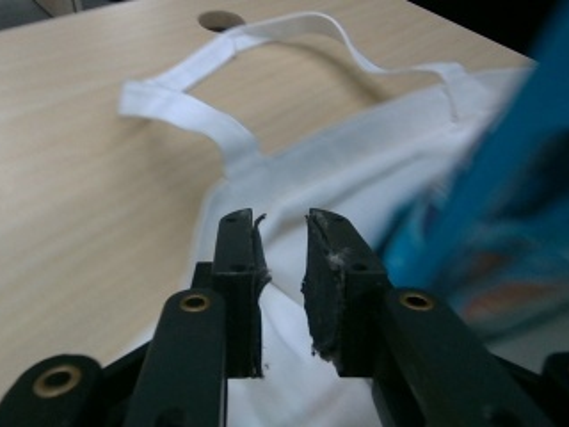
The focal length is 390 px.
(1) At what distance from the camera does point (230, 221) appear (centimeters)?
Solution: Approximately 10.5cm.
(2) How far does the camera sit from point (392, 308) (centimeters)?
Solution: Approximately 6.8cm.
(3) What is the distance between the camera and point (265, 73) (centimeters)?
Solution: The camera is 35.9cm from point (265, 73).
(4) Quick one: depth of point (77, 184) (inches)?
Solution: Depth: 8.9in.
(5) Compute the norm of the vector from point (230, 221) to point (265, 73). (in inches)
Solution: approx 11.3in
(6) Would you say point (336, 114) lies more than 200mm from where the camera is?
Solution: yes
